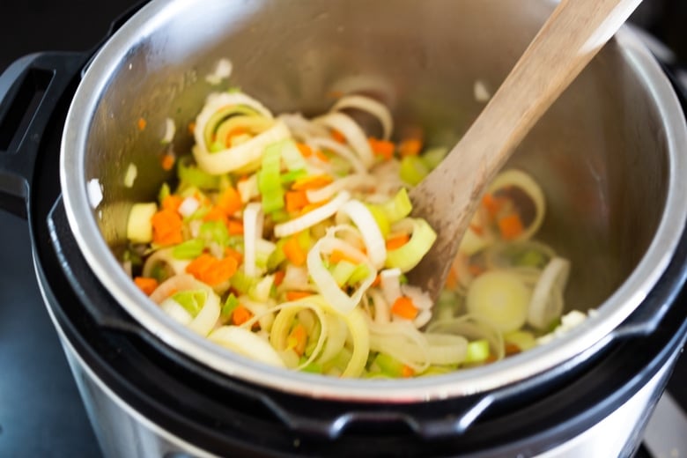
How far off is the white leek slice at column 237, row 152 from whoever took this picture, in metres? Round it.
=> 0.45 metres
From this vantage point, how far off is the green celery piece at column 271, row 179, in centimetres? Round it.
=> 45 centimetres
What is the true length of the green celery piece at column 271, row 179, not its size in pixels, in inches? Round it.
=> 1 inch
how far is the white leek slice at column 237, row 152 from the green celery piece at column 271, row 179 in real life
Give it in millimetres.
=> 18 millimetres
